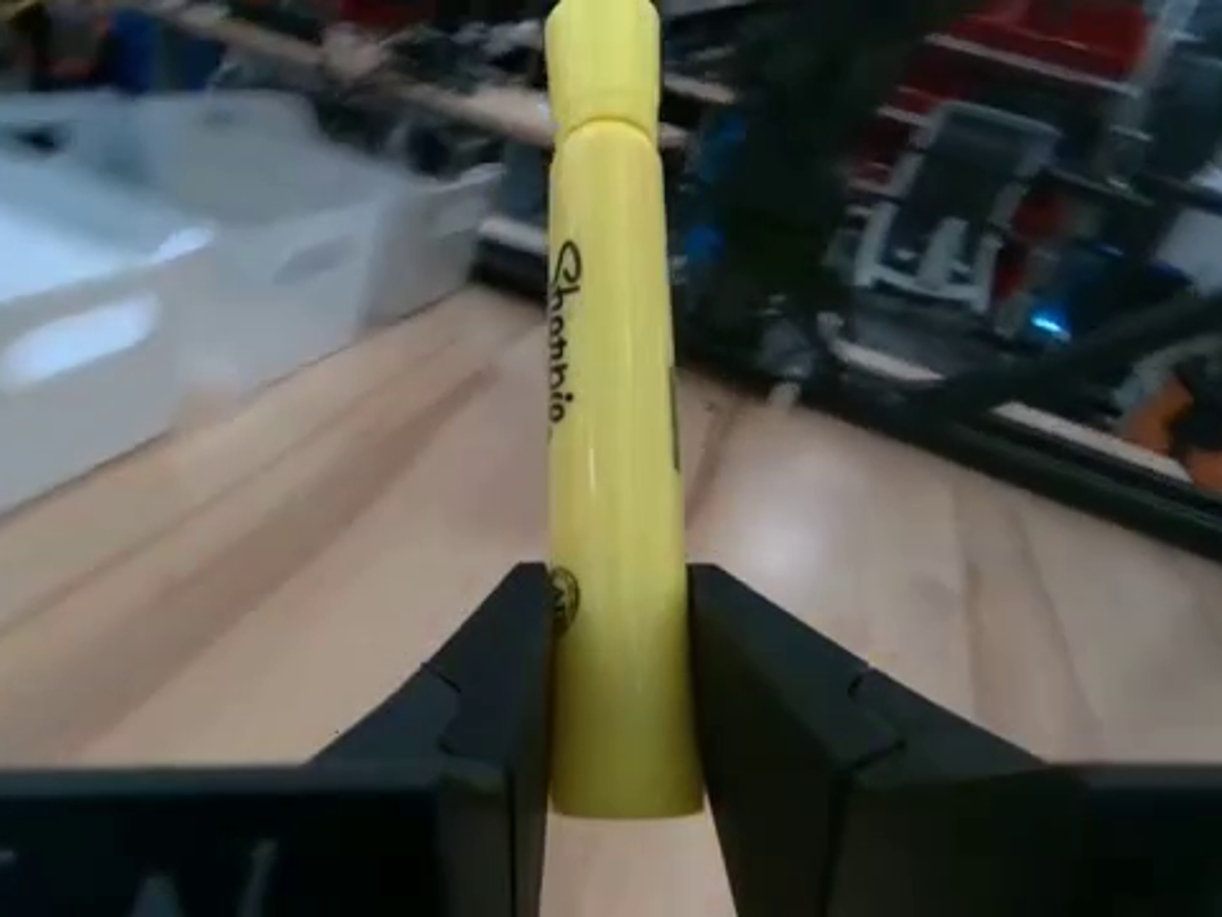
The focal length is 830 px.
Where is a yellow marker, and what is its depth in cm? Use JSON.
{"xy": [625, 734], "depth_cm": 9.6}
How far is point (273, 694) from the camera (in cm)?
24.3
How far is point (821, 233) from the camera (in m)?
0.512
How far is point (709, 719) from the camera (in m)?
0.089
